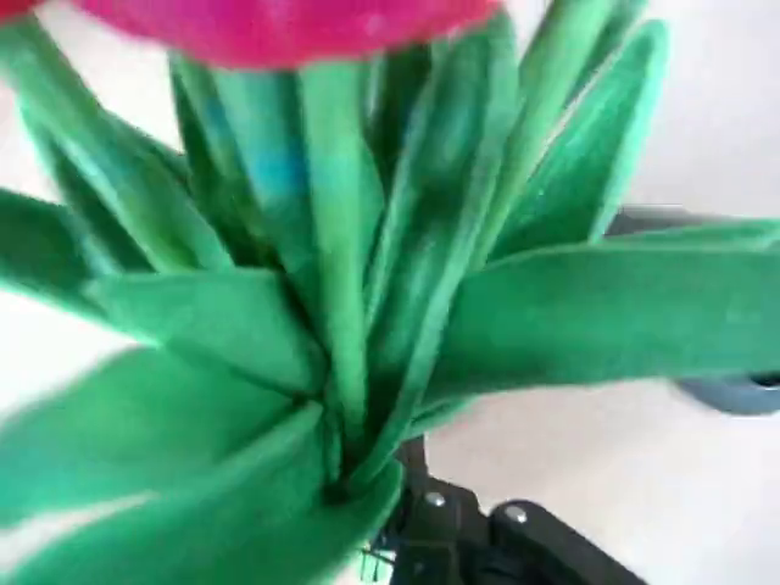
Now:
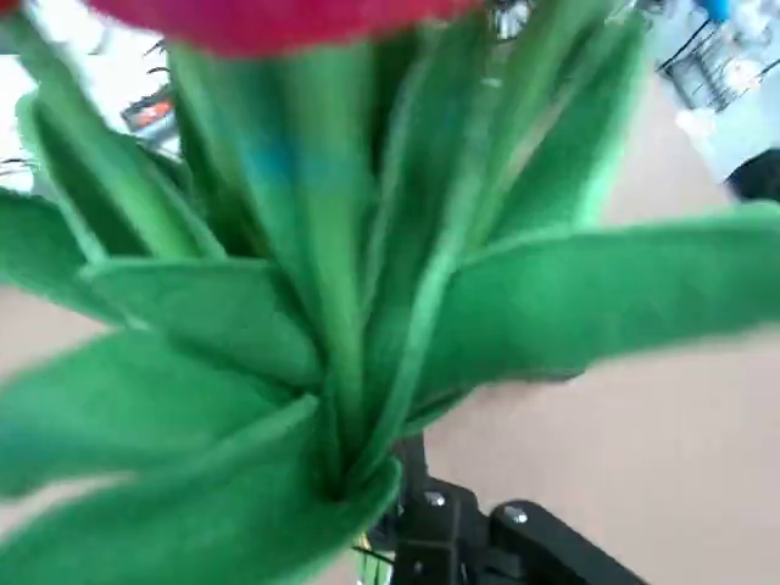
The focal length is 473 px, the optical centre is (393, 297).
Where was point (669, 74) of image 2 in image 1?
out of view
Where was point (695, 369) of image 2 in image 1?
out of view
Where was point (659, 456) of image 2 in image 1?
out of view
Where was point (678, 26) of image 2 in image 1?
out of view
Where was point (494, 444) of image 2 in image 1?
[569, 409]
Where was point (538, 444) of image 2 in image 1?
[636, 410]
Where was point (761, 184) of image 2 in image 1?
out of view
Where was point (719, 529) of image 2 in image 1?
out of view
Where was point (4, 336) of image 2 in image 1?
out of view
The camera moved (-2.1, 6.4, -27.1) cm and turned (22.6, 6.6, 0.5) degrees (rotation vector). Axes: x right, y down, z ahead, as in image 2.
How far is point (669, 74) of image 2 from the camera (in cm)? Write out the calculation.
In image 1: out of view, so can't triangulate
Depth by eye ≈ 176.8 cm
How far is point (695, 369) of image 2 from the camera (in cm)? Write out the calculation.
In image 1: out of view, so can't triangulate
Depth by eye ≈ 70.2 cm
